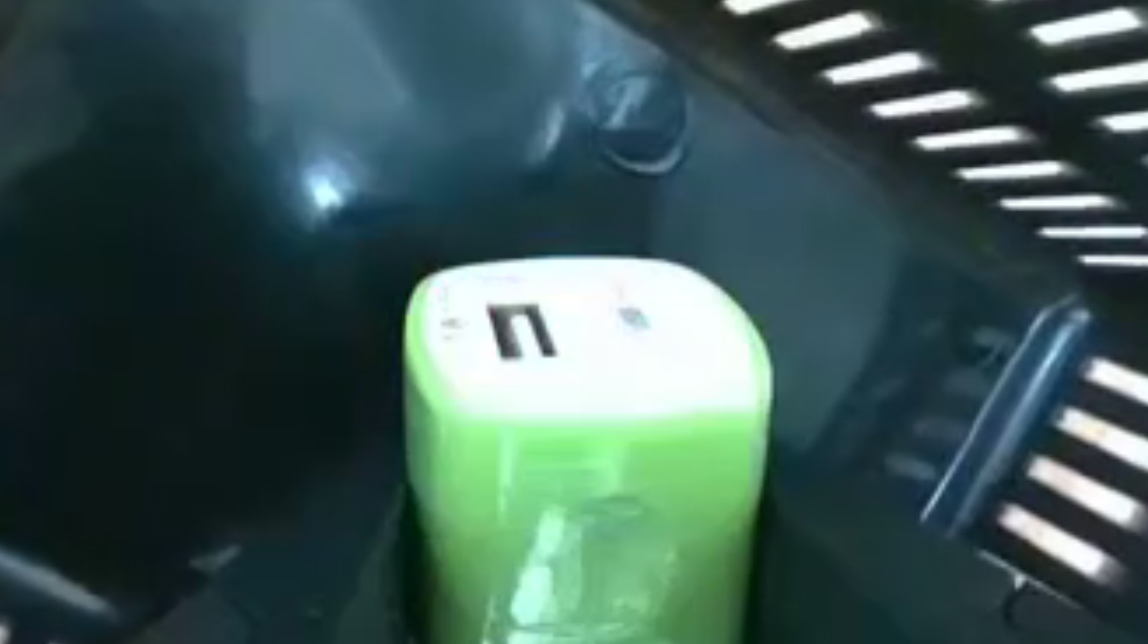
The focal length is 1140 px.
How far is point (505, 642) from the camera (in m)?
0.087
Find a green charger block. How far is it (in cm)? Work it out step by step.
Position in the image: (582, 484)
Opposite edges: (414, 509), (757, 509)
Size in pixels = 757 - 414 = 343 px
Actual size ≈ 2.6 cm
Distance = focal length · actual size / size in pixels = 1140 · 2.6 / 343 = 8.6 cm
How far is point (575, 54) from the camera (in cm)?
12.0
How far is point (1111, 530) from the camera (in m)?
0.127
